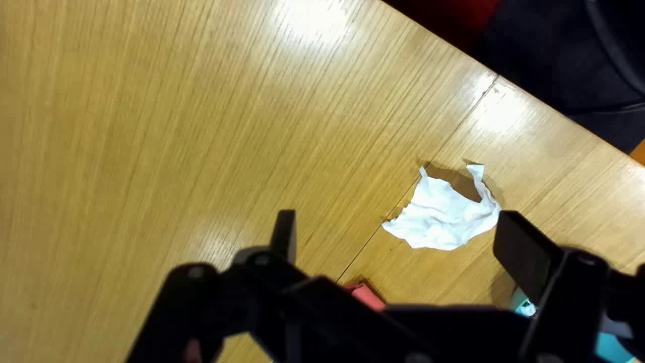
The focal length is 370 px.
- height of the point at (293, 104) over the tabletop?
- 0.0 centimetres
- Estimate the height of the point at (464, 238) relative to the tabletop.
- 1.7 centimetres
